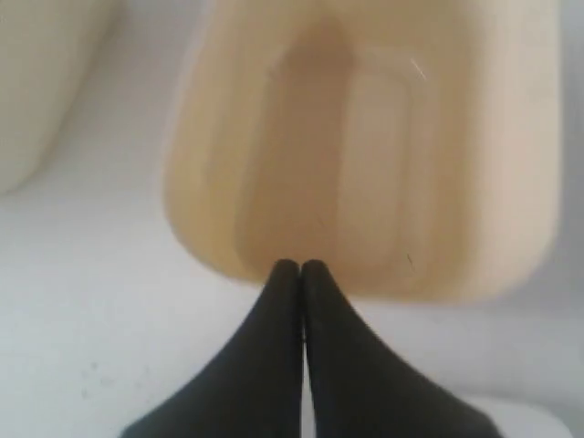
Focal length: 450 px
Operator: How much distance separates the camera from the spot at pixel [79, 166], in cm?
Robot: It's roughly 37.4 cm from the lens.
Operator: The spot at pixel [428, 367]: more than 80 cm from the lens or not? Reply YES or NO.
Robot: NO
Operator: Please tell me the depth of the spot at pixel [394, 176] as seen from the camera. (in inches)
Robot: Estimated at 15.1 in.
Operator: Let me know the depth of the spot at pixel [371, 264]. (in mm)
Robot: The spot at pixel [371, 264] sits about 355 mm away.
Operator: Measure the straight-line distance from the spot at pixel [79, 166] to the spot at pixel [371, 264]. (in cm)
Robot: Straight line: 25.1 cm.
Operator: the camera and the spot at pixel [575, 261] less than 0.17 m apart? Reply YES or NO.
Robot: NO
